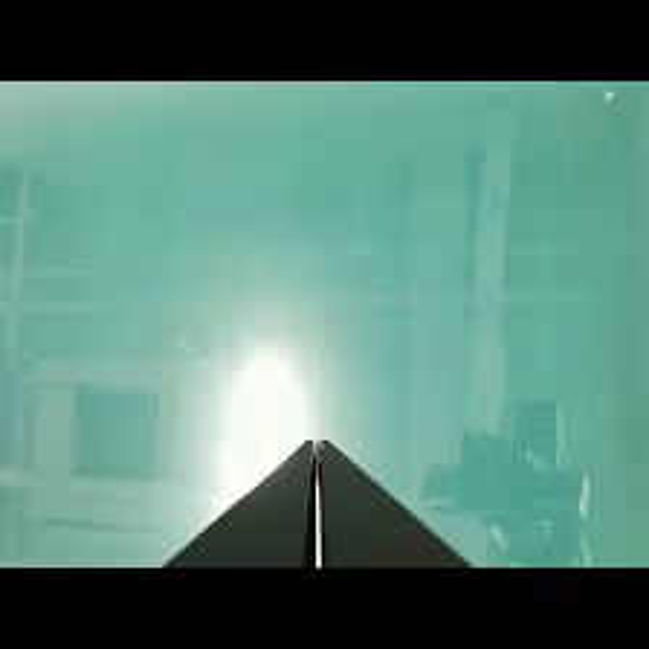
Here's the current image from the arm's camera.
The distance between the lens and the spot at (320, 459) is 15.4 cm.
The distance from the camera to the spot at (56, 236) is 40.9 cm.
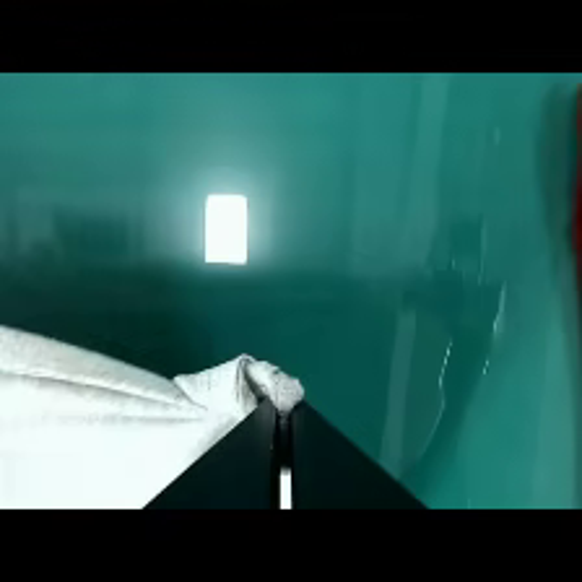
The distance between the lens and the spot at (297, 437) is 13.5 cm.
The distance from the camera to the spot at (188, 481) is 11.3 cm.
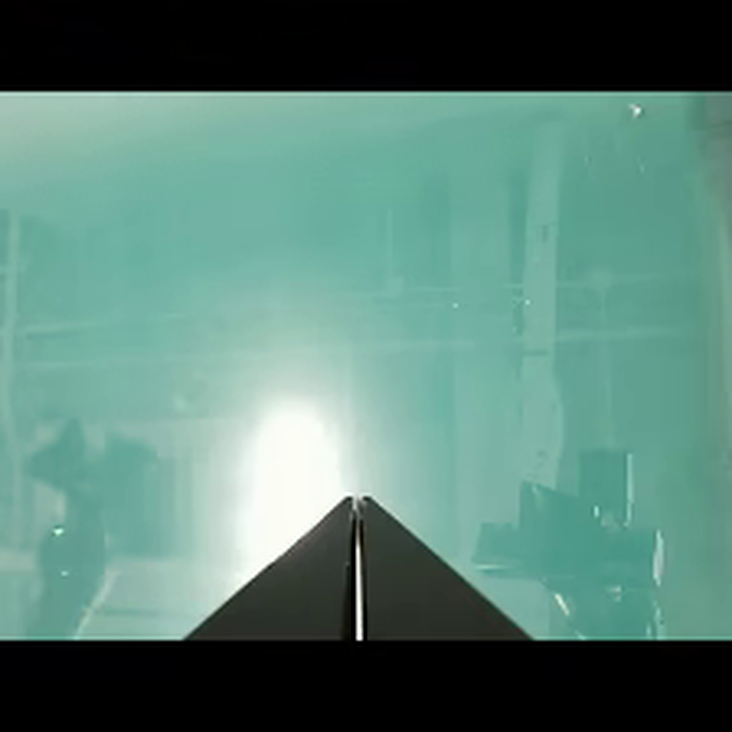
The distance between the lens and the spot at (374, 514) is 15.5 cm.
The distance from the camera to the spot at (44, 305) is 41.1 cm.
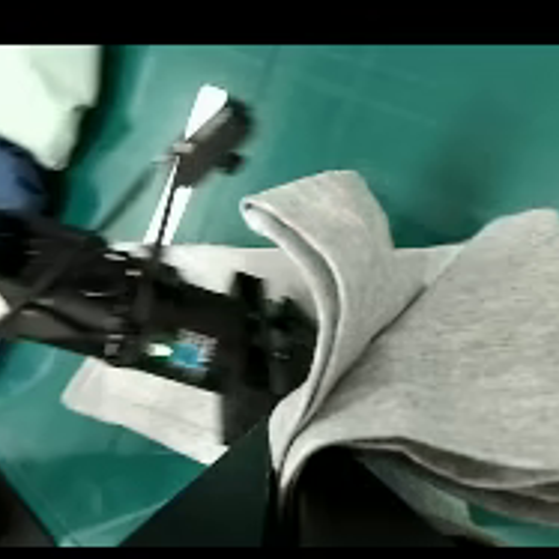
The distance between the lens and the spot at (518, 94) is 38.6 cm.
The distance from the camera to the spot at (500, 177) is 38.9 cm.
